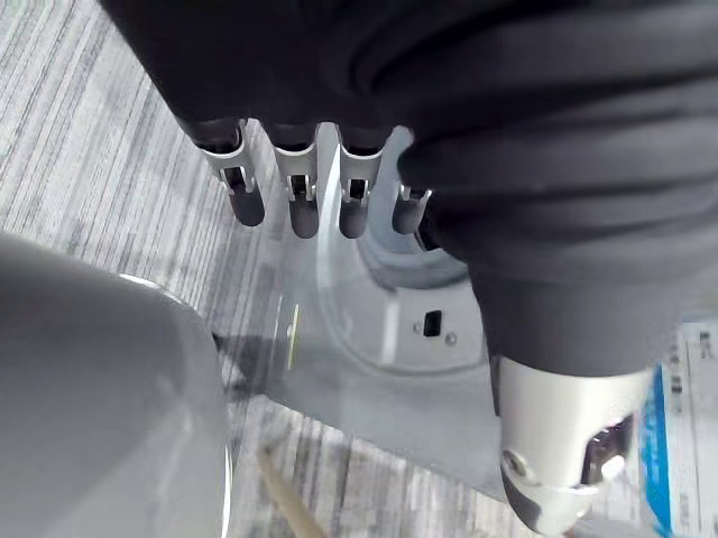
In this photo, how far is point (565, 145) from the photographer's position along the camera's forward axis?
0.147 feet

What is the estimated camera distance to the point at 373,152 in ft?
0.388

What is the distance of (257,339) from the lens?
1.957ft

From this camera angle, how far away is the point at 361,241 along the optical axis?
0.350 meters

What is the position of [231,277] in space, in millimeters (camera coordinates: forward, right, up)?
(597, -240, 5)

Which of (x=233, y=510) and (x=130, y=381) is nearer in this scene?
(x=130, y=381)

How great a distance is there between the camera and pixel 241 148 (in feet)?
0.399

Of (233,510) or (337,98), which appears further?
(233,510)

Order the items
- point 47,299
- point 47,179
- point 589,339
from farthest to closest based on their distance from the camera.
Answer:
point 47,179 > point 47,299 > point 589,339

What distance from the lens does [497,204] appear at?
0.055 meters

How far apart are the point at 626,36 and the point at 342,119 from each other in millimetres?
54

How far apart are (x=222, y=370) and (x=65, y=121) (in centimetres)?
46.8

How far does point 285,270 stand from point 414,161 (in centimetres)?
60.3

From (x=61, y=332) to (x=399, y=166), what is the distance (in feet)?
0.305

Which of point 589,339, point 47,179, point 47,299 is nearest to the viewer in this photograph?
point 589,339

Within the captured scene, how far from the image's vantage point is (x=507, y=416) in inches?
3.14

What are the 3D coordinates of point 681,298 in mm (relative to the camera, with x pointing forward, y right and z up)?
(56, 52, -3)

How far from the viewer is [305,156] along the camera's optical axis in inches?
5.33

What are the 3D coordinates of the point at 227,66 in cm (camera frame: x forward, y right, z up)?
(6.7, -2.8, 4.2)

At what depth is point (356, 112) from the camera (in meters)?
0.073

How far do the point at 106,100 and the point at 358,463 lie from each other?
770mm

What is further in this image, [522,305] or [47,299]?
[47,299]

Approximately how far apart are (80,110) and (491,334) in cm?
73.7
